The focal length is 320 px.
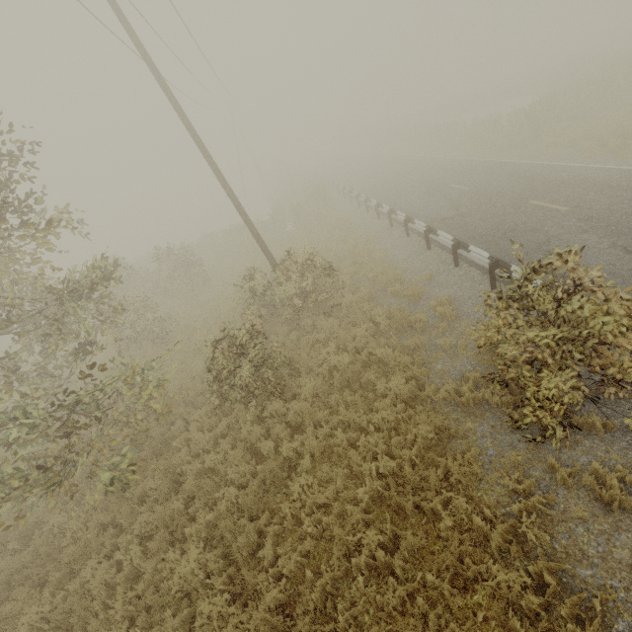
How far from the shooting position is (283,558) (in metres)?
5.33

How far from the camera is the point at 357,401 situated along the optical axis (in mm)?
7242

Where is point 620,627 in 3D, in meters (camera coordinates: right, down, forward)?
(3.43, 3.50, 3.55)

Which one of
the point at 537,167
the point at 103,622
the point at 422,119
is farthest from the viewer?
the point at 422,119

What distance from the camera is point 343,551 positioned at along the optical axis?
16.5 ft

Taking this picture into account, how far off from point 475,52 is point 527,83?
31096 mm

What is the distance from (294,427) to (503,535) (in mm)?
4668

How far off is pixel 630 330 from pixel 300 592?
6241 millimetres

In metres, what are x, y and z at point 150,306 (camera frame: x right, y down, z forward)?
(-7.57, -0.43, 14.45)

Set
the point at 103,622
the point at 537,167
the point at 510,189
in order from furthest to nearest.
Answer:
the point at 537,167 → the point at 510,189 → the point at 103,622

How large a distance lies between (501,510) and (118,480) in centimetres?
667

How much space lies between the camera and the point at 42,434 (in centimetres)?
629

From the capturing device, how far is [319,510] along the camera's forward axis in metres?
5.90

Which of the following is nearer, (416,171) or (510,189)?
(510,189)

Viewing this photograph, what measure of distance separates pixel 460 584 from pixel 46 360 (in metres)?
11.9

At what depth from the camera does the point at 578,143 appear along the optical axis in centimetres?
1614

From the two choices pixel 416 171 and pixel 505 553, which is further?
pixel 416 171

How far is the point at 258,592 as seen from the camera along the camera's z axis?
511cm

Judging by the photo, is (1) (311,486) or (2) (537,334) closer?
(2) (537,334)
